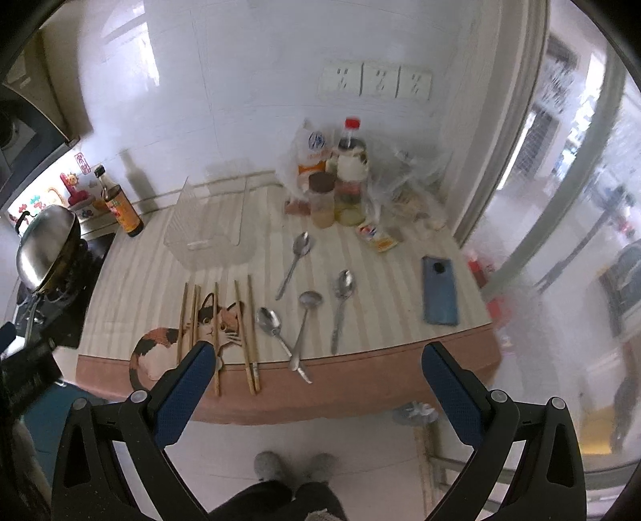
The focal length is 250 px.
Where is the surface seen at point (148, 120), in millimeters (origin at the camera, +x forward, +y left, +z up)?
(421, 436, 384)

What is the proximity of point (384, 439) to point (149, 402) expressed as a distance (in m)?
1.23

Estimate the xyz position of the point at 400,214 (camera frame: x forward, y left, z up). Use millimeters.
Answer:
(554, -190, 138)

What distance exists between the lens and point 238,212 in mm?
618

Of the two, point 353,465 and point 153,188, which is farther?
point 353,465

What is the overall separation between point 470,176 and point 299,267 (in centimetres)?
50.1

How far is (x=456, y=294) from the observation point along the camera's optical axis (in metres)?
0.46

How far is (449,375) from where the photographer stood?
8.2cm

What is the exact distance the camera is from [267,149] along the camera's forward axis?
582mm

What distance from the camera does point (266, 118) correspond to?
19.91 inches

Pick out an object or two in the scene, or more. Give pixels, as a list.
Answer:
- glass door (560, 225)

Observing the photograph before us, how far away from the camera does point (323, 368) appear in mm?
402

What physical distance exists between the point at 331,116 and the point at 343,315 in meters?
0.47

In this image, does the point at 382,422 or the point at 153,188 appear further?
the point at 382,422

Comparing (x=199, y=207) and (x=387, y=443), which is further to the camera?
(x=387, y=443)

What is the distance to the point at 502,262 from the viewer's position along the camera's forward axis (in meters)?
0.51

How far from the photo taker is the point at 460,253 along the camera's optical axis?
0.53 metres

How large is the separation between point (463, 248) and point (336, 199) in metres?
0.43
